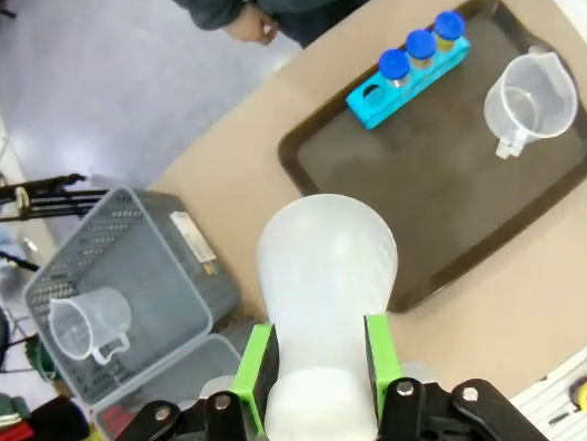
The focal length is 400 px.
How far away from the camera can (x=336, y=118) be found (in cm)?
54.0

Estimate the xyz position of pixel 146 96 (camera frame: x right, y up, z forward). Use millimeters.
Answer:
(-645, 550, 1644)

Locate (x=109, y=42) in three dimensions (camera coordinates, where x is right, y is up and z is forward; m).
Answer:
(-0.884, 0.867, 1.689)

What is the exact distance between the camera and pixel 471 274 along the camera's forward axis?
513 mm

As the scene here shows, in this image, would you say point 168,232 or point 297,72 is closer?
point 168,232

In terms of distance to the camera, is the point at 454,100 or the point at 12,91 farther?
the point at 12,91

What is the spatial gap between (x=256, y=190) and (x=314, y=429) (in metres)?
0.480

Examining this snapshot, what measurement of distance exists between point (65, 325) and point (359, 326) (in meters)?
0.591

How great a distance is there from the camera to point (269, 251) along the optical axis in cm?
21.0

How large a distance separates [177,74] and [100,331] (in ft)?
4.360

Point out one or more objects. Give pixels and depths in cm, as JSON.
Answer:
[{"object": "flask", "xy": [325, 282], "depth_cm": 17.0}]

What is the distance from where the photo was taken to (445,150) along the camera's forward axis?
0.507 m

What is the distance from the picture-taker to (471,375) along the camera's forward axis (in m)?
0.518

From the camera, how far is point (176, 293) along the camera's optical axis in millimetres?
613

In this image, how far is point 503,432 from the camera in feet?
0.263

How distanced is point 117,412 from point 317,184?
1.629 ft

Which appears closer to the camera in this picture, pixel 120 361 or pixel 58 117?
pixel 120 361

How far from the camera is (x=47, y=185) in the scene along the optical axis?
4.714 feet
